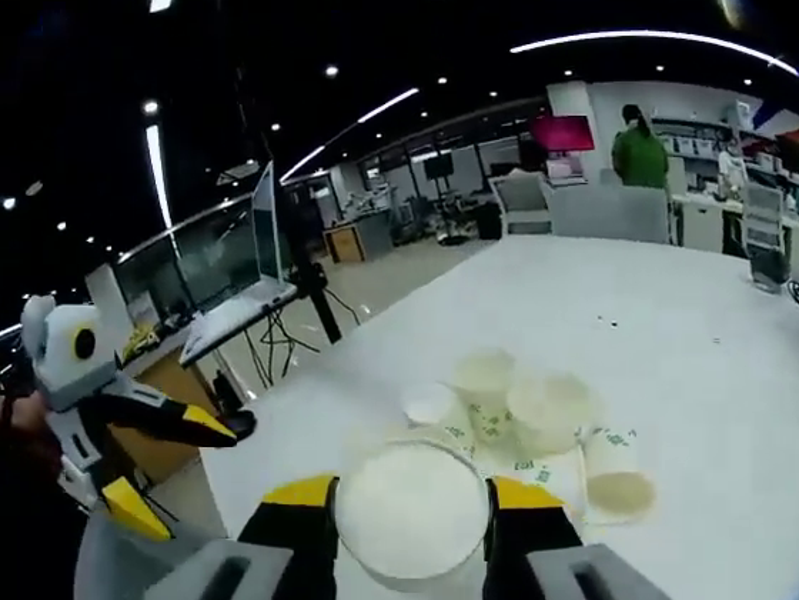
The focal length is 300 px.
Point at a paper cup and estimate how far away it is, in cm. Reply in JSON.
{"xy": [482, 375], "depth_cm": 29.0}
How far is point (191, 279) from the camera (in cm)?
431.2
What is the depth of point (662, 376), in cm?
29.0
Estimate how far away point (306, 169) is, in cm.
488.9
